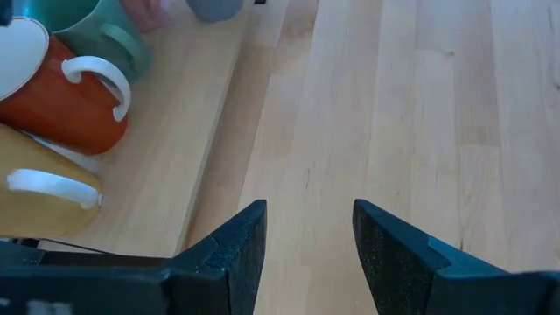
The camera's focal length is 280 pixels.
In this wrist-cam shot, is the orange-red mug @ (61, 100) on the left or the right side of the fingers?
Left.
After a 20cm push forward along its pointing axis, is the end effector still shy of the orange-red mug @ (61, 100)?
No.
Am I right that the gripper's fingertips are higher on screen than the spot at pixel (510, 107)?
No.
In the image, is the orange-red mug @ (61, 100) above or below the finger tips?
Above.
